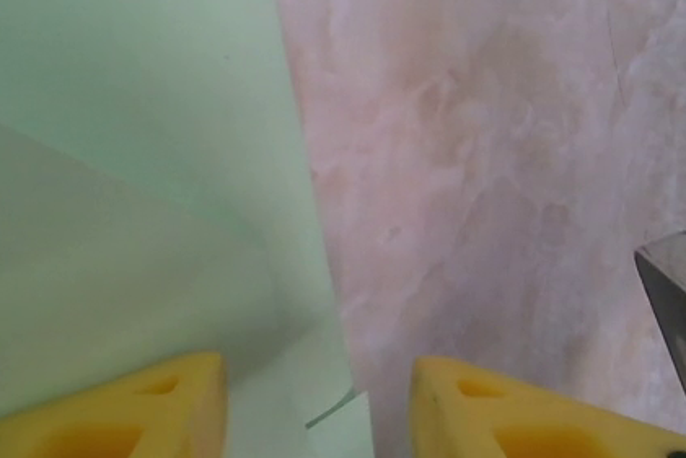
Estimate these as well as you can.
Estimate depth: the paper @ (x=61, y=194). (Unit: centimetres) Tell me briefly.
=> Depth: 7.9cm.
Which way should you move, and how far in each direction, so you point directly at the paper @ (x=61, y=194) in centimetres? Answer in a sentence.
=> The move is 3.2cm left and 3.3cm up.
